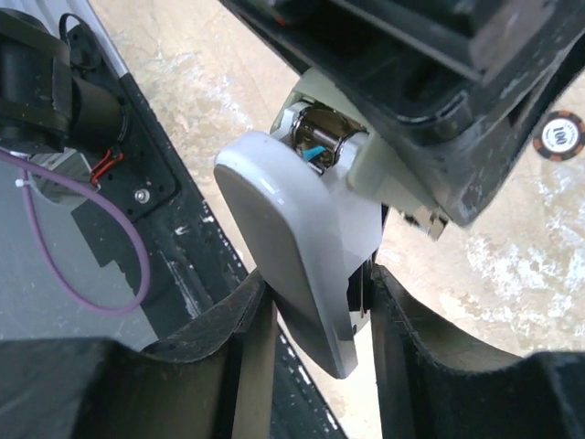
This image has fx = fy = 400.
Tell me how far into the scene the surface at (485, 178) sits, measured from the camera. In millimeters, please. Its depth is about 96 millimeters.
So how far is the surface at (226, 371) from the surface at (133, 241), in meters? Estimated: 0.338 meters.
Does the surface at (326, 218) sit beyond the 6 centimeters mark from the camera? yes
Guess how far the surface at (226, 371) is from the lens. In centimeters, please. About 6.6 centimeters.
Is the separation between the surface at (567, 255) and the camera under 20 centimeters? no
